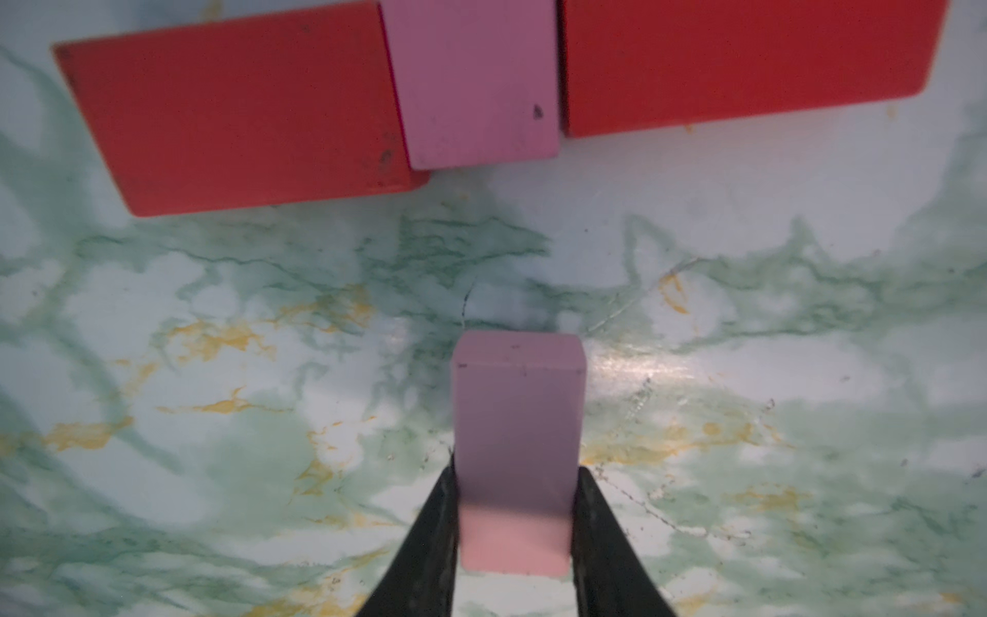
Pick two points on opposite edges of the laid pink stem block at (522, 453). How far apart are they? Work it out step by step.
Actual size ~ 2.9 cm
Opposite edges: (455, 450), (577, 456)
Size in the image = sqrt((577 - 455)**2 + (456 - 450)**2) = 122 px
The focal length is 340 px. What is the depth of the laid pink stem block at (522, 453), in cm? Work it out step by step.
Depth = focal length * actual size / size in the image = 340 * 2.9 / 122 = 8.1 cm
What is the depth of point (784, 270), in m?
0.088
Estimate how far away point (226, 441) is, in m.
0.113
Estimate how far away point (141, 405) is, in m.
0.108
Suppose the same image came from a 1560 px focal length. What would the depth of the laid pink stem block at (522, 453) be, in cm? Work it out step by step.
Depth = focal length * actual size / size in the image = 1560 * 2.9 / 122 = 37.1 cm
